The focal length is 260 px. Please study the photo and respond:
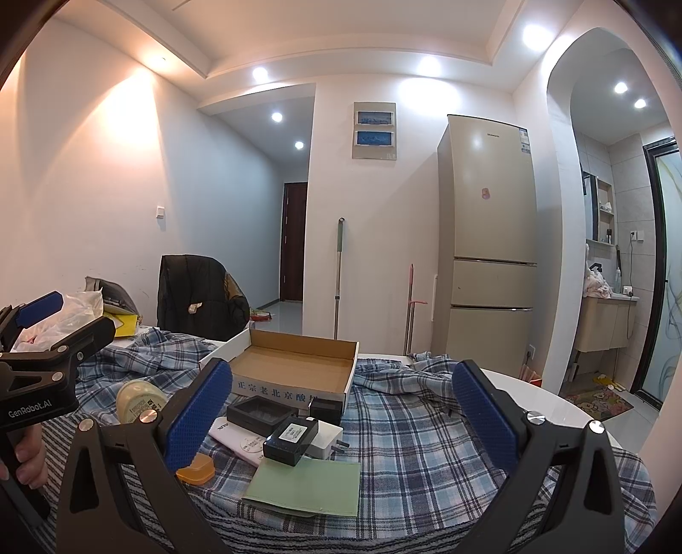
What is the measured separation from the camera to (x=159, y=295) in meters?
1.42

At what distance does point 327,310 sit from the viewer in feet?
6.11

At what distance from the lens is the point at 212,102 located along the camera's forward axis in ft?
6.09

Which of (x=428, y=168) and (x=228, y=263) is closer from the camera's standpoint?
(x=428, y=168)

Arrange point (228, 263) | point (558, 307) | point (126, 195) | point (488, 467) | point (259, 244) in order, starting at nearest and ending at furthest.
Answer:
point (488, 467), point (558, 307), point (126, 195), point (228, 263), point (259, 244)

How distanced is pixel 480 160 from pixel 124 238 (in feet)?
7.75

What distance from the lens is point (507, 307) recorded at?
120.0cm

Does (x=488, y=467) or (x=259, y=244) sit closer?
(x=488, y=467)

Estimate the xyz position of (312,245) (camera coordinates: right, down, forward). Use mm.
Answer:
(-195, -277, 1842)

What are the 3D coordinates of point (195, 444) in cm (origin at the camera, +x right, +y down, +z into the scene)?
(-5.1, 5.6, 6.9)

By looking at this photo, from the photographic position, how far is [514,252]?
1159 millimetres

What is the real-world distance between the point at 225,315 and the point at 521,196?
1.86 metres

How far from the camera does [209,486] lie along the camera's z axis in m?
0.17

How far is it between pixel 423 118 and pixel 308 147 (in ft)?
7.33

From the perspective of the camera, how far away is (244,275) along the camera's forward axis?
3.40m

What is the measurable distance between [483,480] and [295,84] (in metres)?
2.51

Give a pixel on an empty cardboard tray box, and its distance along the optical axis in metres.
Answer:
(294, 362), 0.482 metres

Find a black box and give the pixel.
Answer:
(291, 435)

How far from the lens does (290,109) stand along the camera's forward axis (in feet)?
7.44
